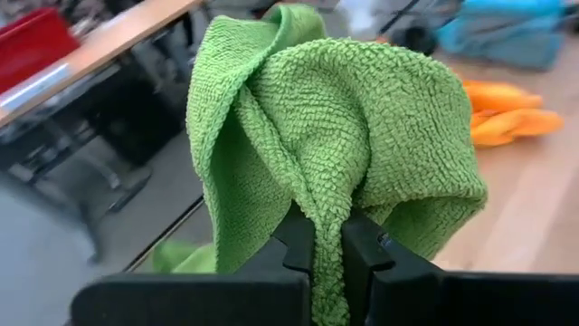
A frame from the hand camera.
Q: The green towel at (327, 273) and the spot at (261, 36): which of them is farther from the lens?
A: the spot at (261, 36)
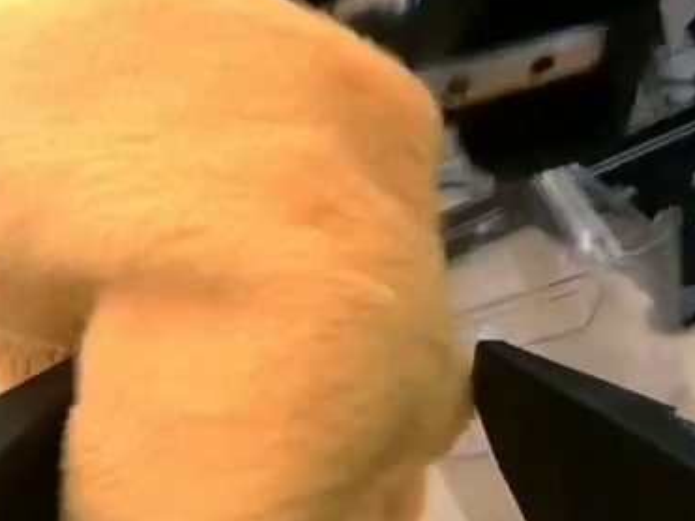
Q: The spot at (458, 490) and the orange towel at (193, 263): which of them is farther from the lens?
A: the spot at (458, 490)
